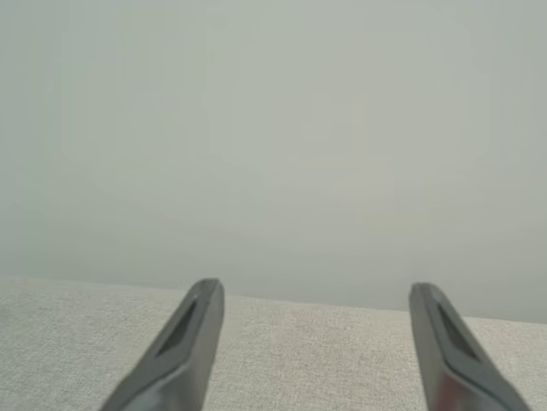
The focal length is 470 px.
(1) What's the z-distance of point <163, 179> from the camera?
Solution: approx. 719 mm
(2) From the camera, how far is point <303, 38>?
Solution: approx. 607 mm
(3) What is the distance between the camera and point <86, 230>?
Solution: approx. 784 mm
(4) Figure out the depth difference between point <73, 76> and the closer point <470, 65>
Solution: approx. 130 mm
